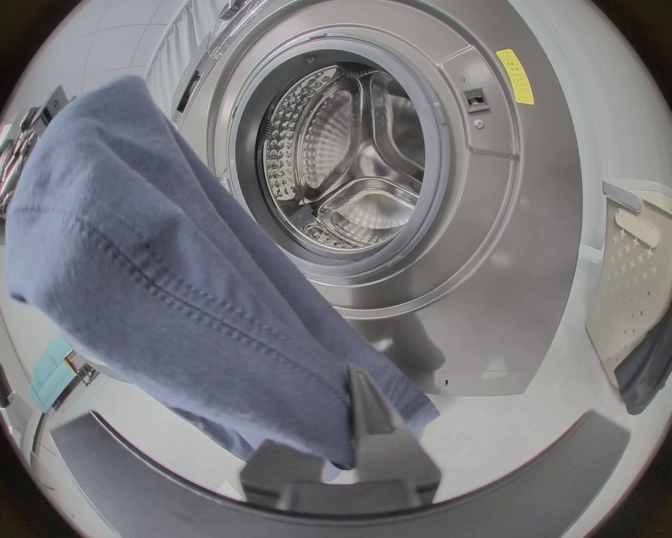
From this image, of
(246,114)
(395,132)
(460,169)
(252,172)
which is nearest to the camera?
(460,169)

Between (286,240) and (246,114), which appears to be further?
(286,240)

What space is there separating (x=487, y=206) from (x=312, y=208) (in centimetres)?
50.6

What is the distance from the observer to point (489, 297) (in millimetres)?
170

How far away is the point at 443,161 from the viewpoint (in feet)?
0.451

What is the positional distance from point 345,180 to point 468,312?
17.45 inches

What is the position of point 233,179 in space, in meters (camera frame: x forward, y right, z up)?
(0.270, -0.177, 0.154)

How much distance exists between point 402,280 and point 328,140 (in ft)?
1.439

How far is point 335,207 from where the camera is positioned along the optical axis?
0.552m

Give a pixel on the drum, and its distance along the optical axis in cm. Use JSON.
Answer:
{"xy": [349, 160], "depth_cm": 44.4}

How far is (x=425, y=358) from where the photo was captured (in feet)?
0.845

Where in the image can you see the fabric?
(175, 279)

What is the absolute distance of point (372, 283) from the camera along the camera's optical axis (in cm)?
24.1

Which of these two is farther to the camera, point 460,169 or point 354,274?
point 354,274

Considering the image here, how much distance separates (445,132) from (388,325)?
0.814 feet

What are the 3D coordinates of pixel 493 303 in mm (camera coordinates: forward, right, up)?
(170, 183, -42)

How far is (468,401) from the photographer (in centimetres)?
26.2

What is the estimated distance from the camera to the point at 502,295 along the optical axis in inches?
6.33

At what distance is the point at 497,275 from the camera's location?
0.155 metres
